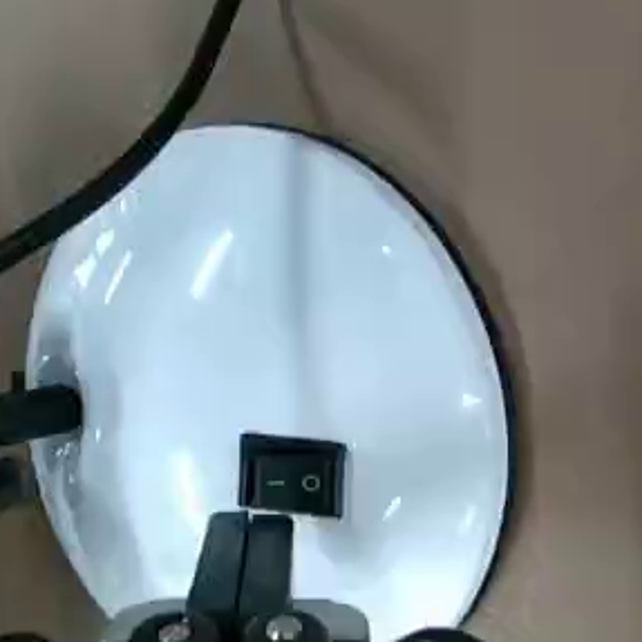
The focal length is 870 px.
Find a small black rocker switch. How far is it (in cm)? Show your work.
Position in the image: (294, 479)
Edges: (240, 471), (342, 480)
Span in pixels = √((342 − 240)² + (480 − 471)²) = 102 px
Physical span ≈ 2.1 cm
Distance from the camera = focal length × physical span ÷ span in pixels = 870 × 2.1 ÷ 102 = 17.9 cm
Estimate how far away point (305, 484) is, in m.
0.173
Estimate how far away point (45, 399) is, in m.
0.211
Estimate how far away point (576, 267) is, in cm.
16.3
